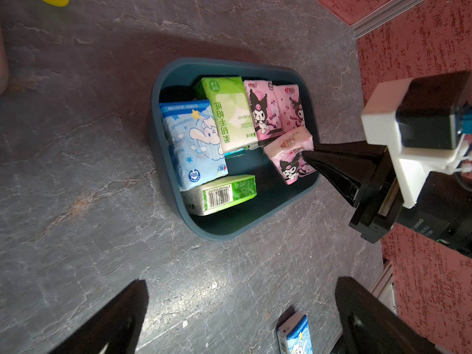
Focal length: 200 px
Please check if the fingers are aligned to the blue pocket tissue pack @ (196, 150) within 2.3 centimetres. no
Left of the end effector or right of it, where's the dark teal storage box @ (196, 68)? Left, as far as I can tell.
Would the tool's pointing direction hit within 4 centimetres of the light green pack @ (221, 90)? no
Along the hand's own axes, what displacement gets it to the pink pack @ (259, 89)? Move 2 centimetres right, 7 centimetres up and 20 centimetres forward.
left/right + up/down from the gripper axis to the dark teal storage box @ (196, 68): It's 4 centimetres left and 9 centimetres up.
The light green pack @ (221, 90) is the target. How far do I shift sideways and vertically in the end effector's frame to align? It's 2 centimetres left and 7 centimetres up.
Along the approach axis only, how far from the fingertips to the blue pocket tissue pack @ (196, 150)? 11 centimetres from the fingertips.
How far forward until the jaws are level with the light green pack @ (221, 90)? It's 16 centimetres.
